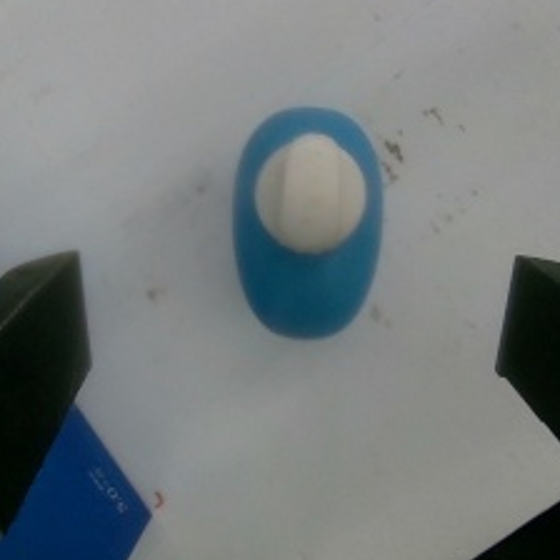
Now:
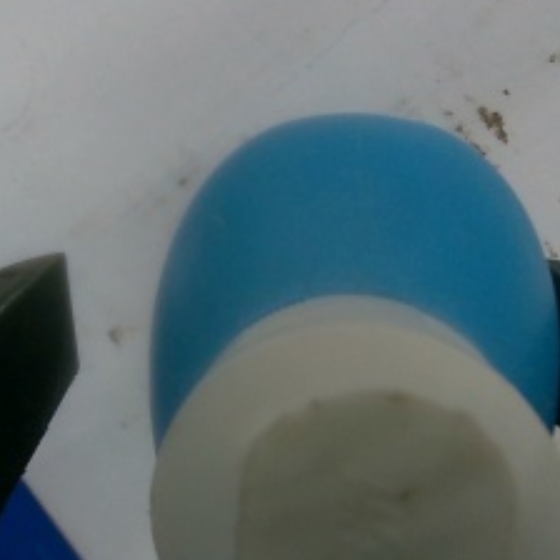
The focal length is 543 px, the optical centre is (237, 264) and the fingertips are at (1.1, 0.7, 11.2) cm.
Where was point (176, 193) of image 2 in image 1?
[196, 196]
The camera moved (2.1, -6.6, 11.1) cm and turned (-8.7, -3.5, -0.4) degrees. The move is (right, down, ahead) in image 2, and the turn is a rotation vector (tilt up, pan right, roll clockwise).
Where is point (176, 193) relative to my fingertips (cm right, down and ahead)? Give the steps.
In image 1: (196, 196)
Lens distortion: small
Without the rotation = (196, 196) rotated by (8.7, 3.5, 0.4) degrees = (229, 110)
Disparity in y = 110 - 193 = -83 px
Pixels from centre = 110 - 264 = -154 px
Depth = (focal length × move down - pixels from centre × move ahead) / disparity = (543 × (-6.6) - (-154) × 11.1) / (-83) = (-3583.8 - (-1709.4)) / (-83) = -1874.4 / (-83) = 22.6 cm
Right of the camera = (x - centre x) × depth / focal length = (176 - 237) × 22.6 / 543 = -2.5 cm
Down from the camera = (y - centre y) × depth / focal length = (193 - 264) × 22.6 / 543 = -3.0 cm
From the fingertips = (right, down, depth) - fingertips = (-2.5, -3.0, 22.6) - (1.1, 0.7, 11.2) = (-3.6, -3.7, 11.4) cm
Would the fingertips close on that exact spot? no
